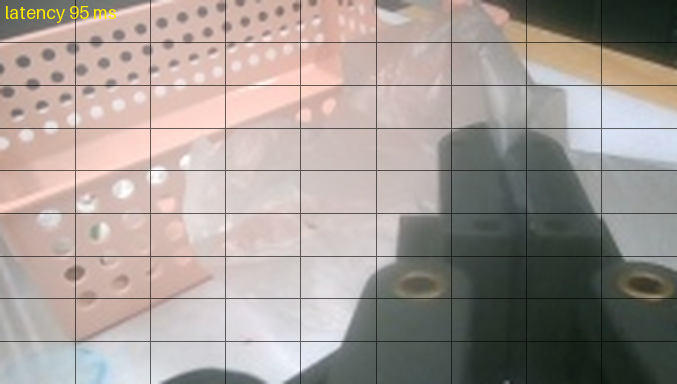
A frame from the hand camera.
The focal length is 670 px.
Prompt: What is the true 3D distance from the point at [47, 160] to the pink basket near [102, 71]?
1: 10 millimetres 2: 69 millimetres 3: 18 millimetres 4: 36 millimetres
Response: 2: 69 millimetres

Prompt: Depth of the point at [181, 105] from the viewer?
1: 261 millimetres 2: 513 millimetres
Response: 2: 513 millimetres

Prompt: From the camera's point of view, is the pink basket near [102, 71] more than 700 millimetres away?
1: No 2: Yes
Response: 1: No

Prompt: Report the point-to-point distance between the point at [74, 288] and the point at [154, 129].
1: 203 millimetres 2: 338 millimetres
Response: 1: 203 millimetres

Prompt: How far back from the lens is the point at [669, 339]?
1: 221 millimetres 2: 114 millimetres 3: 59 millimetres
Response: 3: 59 millimetres

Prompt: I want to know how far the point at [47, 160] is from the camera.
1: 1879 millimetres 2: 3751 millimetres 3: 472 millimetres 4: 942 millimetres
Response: 3: 472 millimetres

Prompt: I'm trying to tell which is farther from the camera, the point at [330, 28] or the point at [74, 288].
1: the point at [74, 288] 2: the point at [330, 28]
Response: 2: the point at [330, 28]

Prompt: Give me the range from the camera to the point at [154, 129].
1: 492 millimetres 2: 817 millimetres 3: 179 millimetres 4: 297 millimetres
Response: 1: 492 millimetres

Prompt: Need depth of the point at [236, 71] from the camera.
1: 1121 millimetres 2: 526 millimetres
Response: 2: 526 millimetres

